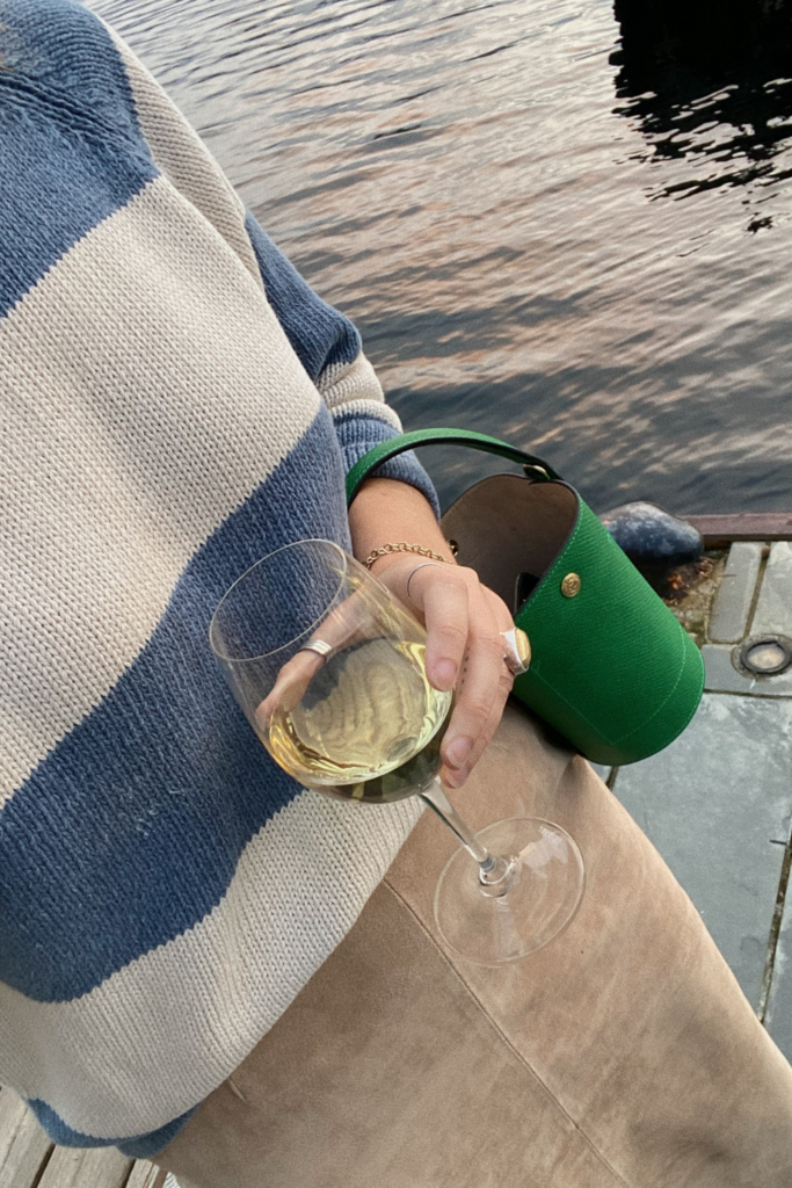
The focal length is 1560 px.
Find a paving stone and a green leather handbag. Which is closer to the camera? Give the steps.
Paving stone: at (735, 594), depth ≈ 204.0 cm
Green leather handbag: at (567, 603), depth ≈ 92.3 cm
Comparison: 92.3 < 204.0
Closer to the camera: green leather handbag
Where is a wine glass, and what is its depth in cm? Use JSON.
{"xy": [380, 733], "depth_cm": 74.4}
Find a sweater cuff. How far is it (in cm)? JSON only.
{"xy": [370, 436], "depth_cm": 91.8}
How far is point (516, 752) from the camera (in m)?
0.906
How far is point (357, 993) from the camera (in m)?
0.831
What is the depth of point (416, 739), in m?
0.743
